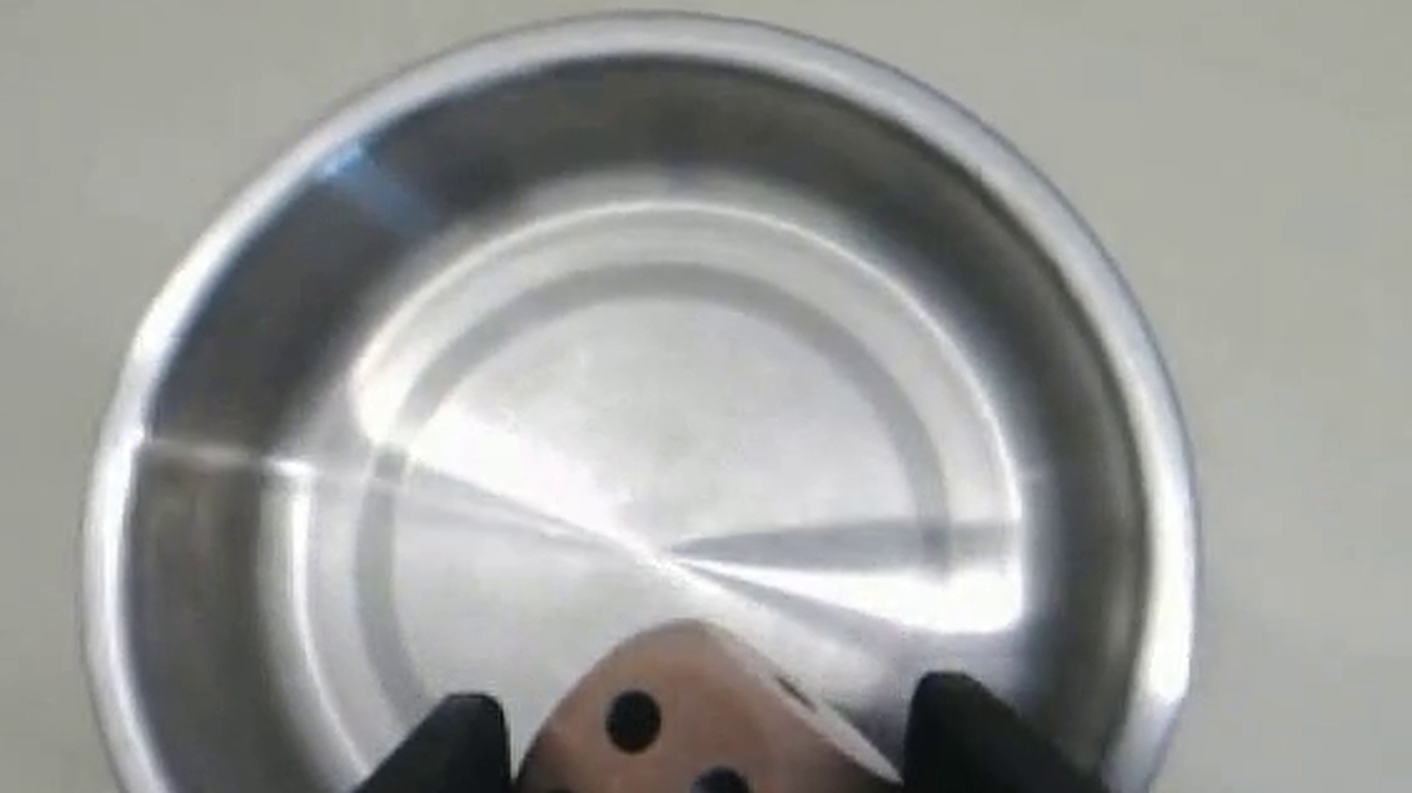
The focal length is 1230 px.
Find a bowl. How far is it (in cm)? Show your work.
Pixel: (637, 51)
Edges: (92, 497), (1164, 372)
Apparent size = √((1164 − 92)² + (497 − 372)²) = 1079 px
Physical size ≈ 18.9 cm
Depth = focal length × physical size ÷ apparent size = 1230 × 18.9 ÷ 1079 = 21.5 cm
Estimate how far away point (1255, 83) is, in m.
0.233
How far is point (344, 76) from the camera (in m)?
0.252
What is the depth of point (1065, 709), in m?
0.210
